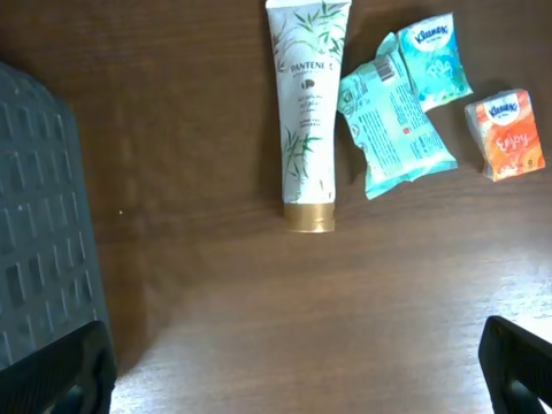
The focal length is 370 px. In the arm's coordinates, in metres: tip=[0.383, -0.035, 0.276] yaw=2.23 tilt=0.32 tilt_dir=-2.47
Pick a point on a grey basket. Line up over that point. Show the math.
Grey basket: pixel (15, 276)
Going straight down, the gripper lands at: (298, 210)
Offset right in the image ≈ -0.184 m
Offset up in the image ≈ -0.033 m
Image right, in the arm's axes = (cos(yaw), sin(yaw)) = (cos(2.23), sin(2.23)) = (-0.612, 0.790)
Image up, in the arm's axes = (-sin(yaw), cos(yaw)) = (-0.790, -0.612)
Move = offset right × image right + offset up × image up = -0.184 × (-0.612, 0.790) + (-0.033) × (-0.790, -0.612) = (0.139, -0.125) m
New position = tip + move = (0.383, -0.035) + (0.139, -0.125) = (0.522, -0.160) m
Length of the move = √(0.139² + (-0.125)²) = 0.187 m
Lined up before the move (within 0.02 m)? 0.187 ≥ 0.02, so no
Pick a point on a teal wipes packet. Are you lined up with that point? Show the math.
Teal wipes packet: pixel (396, 137)
Going straight down, the gripper lands at: (298, 210)
Offset right in the image ≈ 0.085 m
Offset up in the image ≈ 0.064 m
Image right, in the arm's axes = (cos(yaw), sin(yaw)) = (cos(2.23), sin(2.23)) = (-0.612, 0.790)
Image up, in the arm's axes = (-sin(yaw), cos(yaw)) = (-0.790, -0.612)
Move = offset right × image right + offset up × image up = 0.085 × (-0.612, 0.790) + 0.064 × (-0.790, -0.612) = (-0.103, 0.028) m
New position = tip + move = (0.383, -0.035) + (-0.103, 0.028) = (0.280, -0.007) m
Length of the move = √((-0.103)² + 0.028²) = 0.107 m
Lined up (within 0.02 m)? 0.107 ≥ 0.02, so no
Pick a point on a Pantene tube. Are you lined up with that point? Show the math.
Pantene tube: pixel (306, 21)
Going straight down, the gripper lands at: (298, 210)
Offset right in the image ≈ 0.005 m
Offset up in the image ≈ 0.165 m
Image right, in the arm's axes = (cos(yaw), sin(yaw)) = (cos(2.23), sin(2.23)) = (-0.612, 0.790)
Image up, in the arm's axes = (-sin(yaw), cos(yaw)) = (-0.790, -0.612)
Move = offset right × image right + offset up × image up = 0.005 × (-0.612, 0.790) + 0.165 × (-0.790, -0.612) = (-0.133, -0.097) m
New position = tip + move = (0.383, -0.035) + (-0.133, -0.097) = (0.250, -0.132) m
Length of the move = √((-0.133)² + (-0.097)²) = 0.165 m
Lined up (within 0.02 m)? 0.165 ≥ 0.02, so no
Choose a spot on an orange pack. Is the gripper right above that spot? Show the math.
Orange pack: pixel (500, 119)
Going straight down, the gripper lands at: (298, 210)
Offset right in the image ≈ 0.183 m
Offset up in the image ≈ 0.084 m
Image right, in the arm's axes = (cos(yaw), sin(yaw)) = (cos(2.23), sin(2.23)) = (-0.612, 0.790)
Image up, in the arm's axes = (-sin(yaw), cos(yaw)) = (-0.790, -0.612)
Move = offset right × image right + offset up × image up = 0.183 × (-0.612, 0.790) + 0.084 × (-0.790, -0.612) = (-0.178, 0.093) m
New position = tip + move = (0.383, -0.035) + (-0.178, 0.093) = (0.205, 0.058) m
Length of the move = √((-0.178)² + 0.093²) = 0.201 m
Lined up (within 0.02 m)? 0.201 ≥ 0.02, so no
